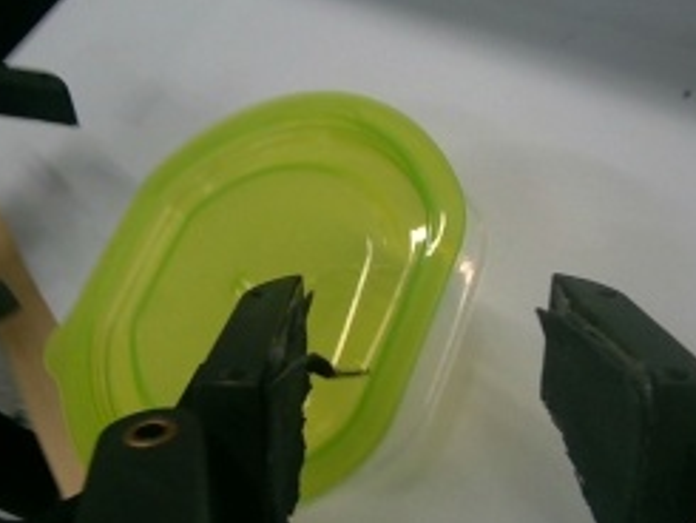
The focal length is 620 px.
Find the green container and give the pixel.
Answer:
[271,260]

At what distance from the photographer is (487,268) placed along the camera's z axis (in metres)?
0.185

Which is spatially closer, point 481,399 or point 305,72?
point 481,399

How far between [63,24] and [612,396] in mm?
465

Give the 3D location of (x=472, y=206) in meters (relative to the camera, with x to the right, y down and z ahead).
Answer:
(0.040, -0.018, 0.198)

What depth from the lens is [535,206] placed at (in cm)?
18.7

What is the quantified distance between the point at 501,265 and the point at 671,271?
4.7 cm

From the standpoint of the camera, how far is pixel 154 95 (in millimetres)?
329

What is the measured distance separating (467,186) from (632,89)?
5.8cm

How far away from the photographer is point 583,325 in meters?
0.086

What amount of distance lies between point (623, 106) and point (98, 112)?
27.9 cm

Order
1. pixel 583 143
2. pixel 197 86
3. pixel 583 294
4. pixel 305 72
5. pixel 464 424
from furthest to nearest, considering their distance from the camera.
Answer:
pixel 197 86 > pixel 305 72 > pixel 583 143 > pixel 464 424 > pixel 583 294

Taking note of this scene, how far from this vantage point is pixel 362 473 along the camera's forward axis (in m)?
0.175

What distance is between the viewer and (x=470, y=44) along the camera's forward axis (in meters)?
0.232

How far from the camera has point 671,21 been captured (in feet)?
0.629

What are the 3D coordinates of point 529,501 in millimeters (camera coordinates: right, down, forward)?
(45, 60, 149)

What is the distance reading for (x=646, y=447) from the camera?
0.225 ft

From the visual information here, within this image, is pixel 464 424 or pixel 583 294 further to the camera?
pixel 464 424
